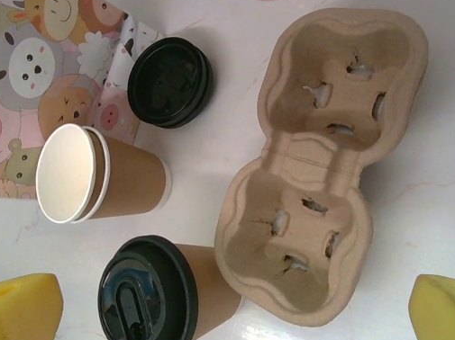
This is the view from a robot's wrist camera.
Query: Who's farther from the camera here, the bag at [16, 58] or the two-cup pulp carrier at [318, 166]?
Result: bag
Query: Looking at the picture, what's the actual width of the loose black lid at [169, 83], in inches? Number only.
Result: 3.5
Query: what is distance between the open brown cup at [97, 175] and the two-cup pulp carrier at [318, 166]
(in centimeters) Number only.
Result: 17.5
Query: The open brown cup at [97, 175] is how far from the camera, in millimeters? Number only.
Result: 287
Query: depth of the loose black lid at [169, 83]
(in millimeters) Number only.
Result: 365
